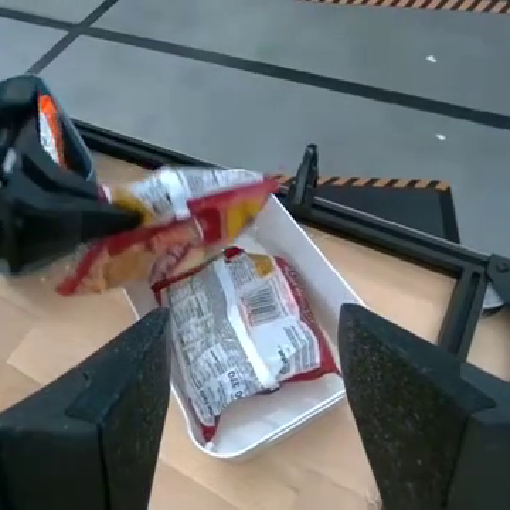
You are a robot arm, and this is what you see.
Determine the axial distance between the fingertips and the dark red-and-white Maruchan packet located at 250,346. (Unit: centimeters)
18.9cm

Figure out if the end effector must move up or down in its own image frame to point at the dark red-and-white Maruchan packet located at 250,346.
down

